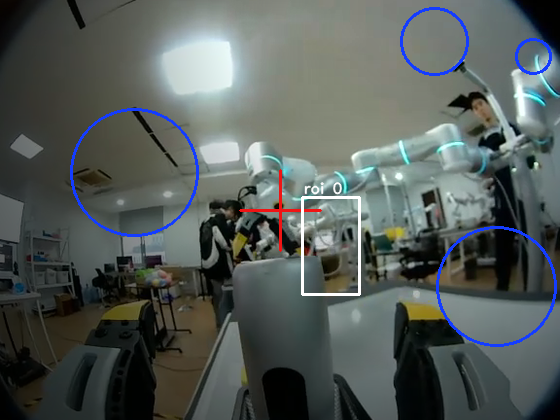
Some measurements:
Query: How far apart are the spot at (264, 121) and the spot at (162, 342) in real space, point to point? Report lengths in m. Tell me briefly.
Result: 3.05 metres
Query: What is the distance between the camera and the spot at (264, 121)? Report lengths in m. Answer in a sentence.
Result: The depth is 2.64 metres.
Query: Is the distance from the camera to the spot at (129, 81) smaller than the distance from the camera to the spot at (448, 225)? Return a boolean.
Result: true
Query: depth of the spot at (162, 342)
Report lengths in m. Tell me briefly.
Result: Roughly 1.63 metres from the viewpoint.
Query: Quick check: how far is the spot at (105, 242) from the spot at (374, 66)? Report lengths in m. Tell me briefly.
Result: About 6.37 metres, straight-line.
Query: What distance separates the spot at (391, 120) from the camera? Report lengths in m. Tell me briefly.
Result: Roughly 2.74 metres.
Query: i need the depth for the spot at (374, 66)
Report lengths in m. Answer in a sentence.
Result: The depth is 1.68 metres.
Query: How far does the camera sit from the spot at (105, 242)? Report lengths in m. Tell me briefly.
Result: Roughly 3.82 metres from the viewpoint.
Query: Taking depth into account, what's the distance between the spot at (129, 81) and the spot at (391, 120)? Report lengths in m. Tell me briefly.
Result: Estimated: 3.57 metres.
